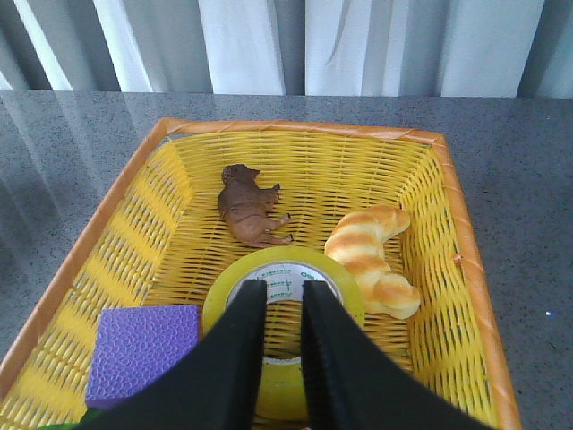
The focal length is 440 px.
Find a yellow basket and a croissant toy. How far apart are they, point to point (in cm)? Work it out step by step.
Yellow basket: pixel (156, 244), depth ≈ 39.4 cm
Croissant toy: pixel (356, 239), depth ≈ 35.9 cm
Gap in the image plane ≈ 17.3 cm
Depth gap = 39.4 - 35.9 = 3.5 cm
Straight-line distance = sqrt(gap in the image plane^2 + depth gap^2) = sqrt(17.3^2 + 3.5^2) = 17.7 cm
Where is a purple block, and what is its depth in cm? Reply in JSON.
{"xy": [141, 340], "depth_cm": 27.3}
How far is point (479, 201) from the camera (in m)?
0.454
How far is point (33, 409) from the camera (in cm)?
26.1
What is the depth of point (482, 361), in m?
0.268
